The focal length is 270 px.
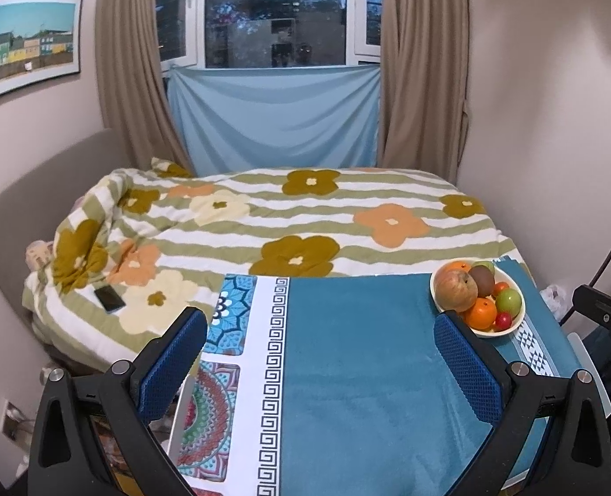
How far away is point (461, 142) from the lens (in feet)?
4.331

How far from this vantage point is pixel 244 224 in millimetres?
1019

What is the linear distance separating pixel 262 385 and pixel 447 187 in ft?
4.354

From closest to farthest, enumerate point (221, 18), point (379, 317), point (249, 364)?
point (249, 364) → point (379, 317) → point (221, 18)

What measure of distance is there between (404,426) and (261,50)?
1.745m

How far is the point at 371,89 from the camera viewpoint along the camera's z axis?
1.386 meters

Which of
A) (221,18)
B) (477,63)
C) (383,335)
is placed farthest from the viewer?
(221,18)

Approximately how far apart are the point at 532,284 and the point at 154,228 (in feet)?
4.117

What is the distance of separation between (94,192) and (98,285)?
1.145 feet

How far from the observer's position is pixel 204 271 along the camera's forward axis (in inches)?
32.32

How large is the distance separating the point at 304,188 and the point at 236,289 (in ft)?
2.692

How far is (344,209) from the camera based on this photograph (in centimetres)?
107.4

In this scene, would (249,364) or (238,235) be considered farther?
(238,235)

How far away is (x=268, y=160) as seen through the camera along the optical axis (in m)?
1.633

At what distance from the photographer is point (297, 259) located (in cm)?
85.4

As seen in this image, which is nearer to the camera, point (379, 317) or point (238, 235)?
point (379, 317)

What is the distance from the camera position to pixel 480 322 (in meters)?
0.359

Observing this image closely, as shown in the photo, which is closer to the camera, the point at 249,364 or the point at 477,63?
the point at 249,364

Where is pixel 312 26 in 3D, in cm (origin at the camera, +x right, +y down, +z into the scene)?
(1.8, -128.4, 117.8)

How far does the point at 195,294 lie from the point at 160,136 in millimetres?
1225

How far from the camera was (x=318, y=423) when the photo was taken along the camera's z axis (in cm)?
29.4

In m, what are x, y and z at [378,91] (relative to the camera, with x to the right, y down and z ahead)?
(0.430, -0.941, 1.392)

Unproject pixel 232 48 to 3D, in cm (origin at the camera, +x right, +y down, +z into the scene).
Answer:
(-45.5, -116.6, 123.3)
